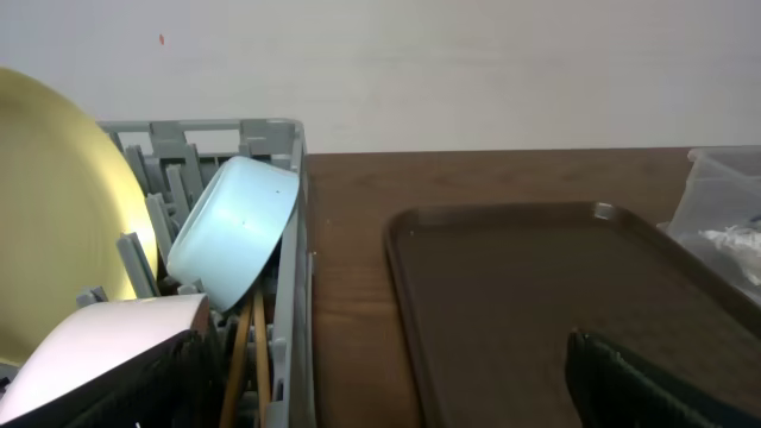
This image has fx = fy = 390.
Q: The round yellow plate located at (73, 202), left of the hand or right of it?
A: Left
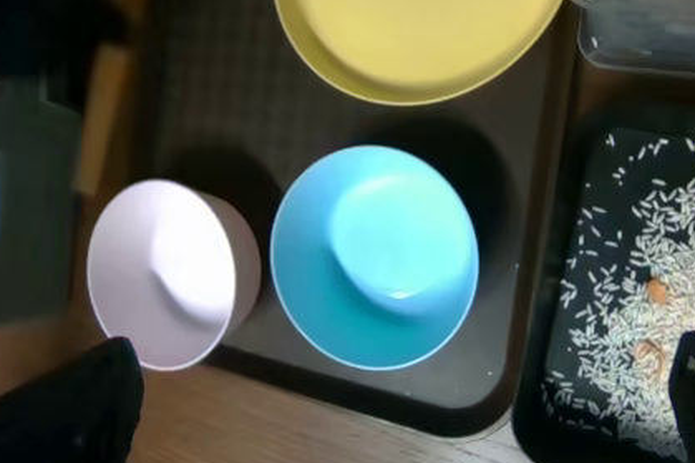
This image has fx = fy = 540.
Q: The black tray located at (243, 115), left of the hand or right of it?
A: Left
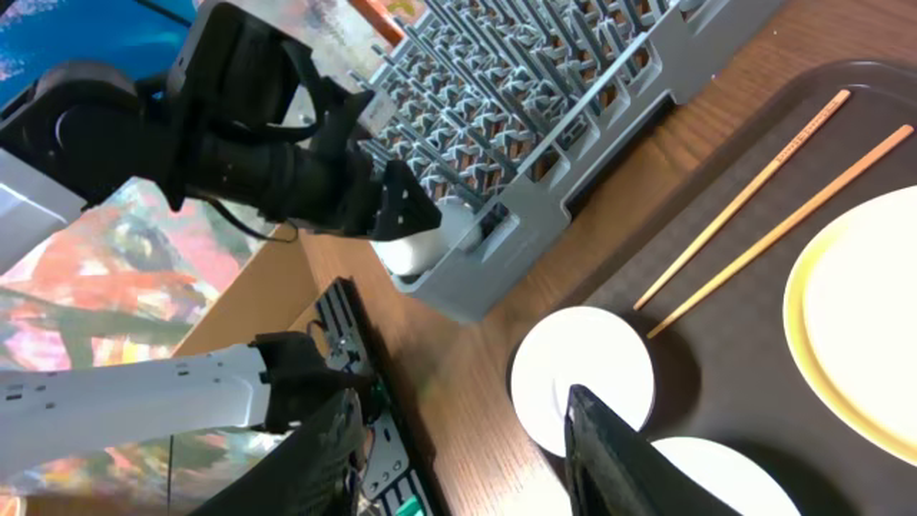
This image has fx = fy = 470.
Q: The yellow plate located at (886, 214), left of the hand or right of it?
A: Right
